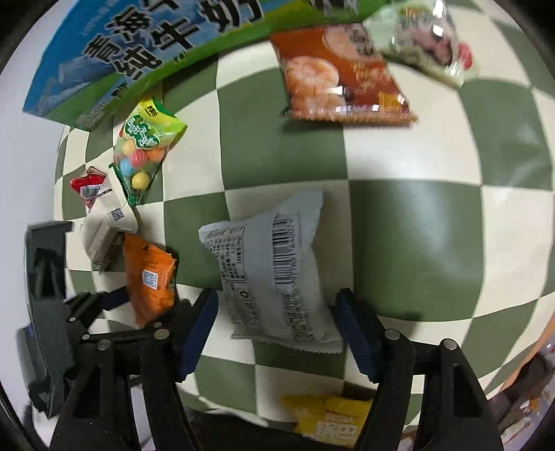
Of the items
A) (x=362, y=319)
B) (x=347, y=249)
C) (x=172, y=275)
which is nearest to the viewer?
(x=362, y=319)

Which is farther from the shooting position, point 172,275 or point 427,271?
point 172,275

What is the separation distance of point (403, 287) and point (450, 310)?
3.4cm

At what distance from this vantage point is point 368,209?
0.092 meters

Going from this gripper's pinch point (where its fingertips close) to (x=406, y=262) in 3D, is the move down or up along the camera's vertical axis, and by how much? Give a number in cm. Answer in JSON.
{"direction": "up", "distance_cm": 2.4}

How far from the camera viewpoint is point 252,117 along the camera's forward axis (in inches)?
4.28

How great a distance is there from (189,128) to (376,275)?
0.473ft

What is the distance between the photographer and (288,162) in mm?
105

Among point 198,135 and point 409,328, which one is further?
point 198,135

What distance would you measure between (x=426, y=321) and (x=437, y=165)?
7.9 cm

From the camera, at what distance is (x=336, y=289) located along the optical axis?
0.340 ft

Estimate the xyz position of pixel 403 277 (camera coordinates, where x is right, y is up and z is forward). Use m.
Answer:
(0.060, -0.020, 0.089)

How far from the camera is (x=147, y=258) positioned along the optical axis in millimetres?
144

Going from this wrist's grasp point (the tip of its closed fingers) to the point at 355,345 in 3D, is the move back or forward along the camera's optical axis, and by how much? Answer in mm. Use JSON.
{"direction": "back", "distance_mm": 59}

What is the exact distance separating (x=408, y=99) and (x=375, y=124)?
0.026 metres

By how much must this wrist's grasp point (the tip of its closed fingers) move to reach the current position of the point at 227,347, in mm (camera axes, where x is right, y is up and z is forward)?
(-37, -43, 6)

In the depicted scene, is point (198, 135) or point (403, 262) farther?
point (198, 135)

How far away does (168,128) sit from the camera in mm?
125

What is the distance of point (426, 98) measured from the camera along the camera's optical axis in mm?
73

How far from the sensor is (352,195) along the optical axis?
0.308 feet

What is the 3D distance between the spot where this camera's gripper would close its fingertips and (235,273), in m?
0.033

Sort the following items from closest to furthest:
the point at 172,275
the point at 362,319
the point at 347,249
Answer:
1. the point at 362,319
2. the point at 347,249
3. the point at 172,275

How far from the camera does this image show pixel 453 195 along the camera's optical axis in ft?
0.249

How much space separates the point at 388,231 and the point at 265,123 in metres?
0.085

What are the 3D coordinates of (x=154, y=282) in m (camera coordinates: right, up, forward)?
(-0.093, -0.036, 0.141)

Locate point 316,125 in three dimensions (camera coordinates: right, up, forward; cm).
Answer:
(2.0, 5.6, 9.8)

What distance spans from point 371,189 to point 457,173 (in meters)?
0.048
